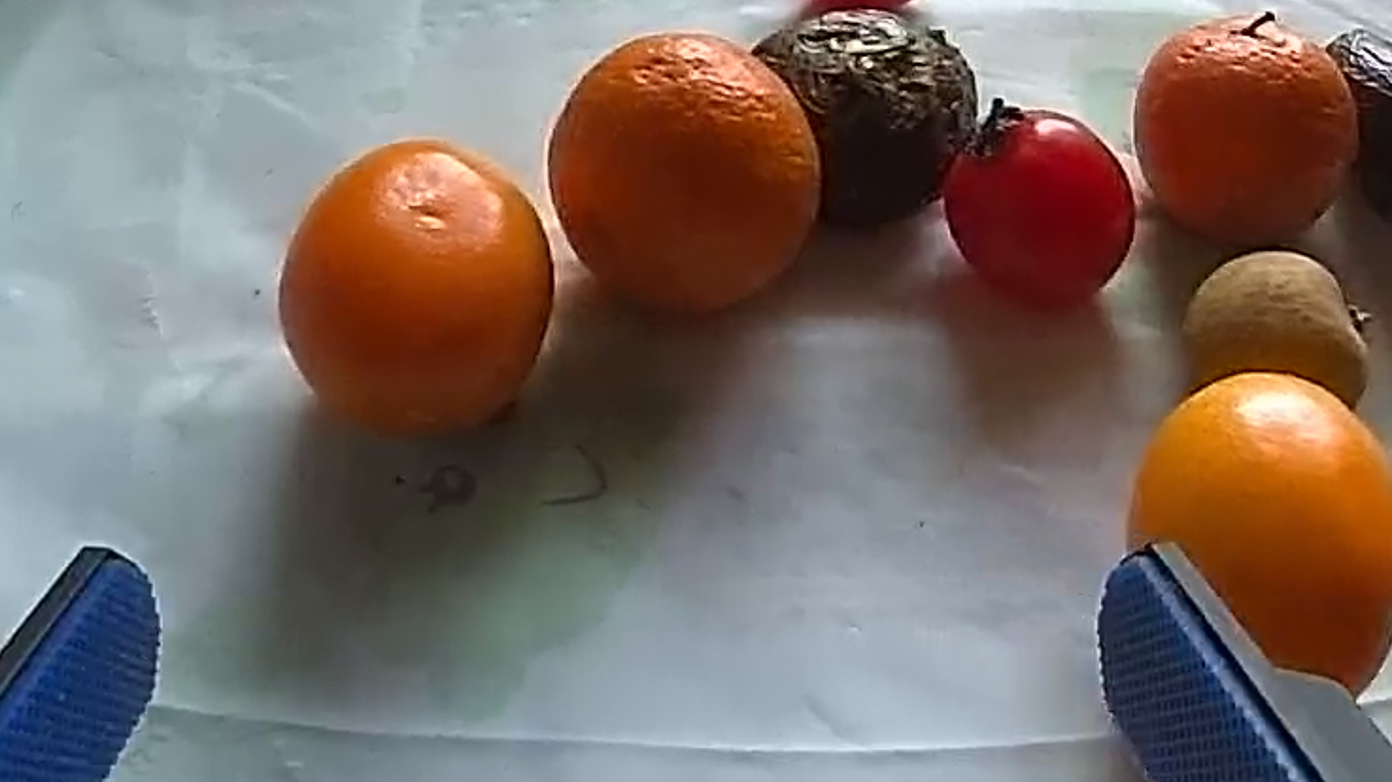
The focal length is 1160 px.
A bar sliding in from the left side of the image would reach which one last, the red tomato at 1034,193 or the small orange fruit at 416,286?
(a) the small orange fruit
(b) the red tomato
b
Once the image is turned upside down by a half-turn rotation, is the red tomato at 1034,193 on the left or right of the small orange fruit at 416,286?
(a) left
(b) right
a
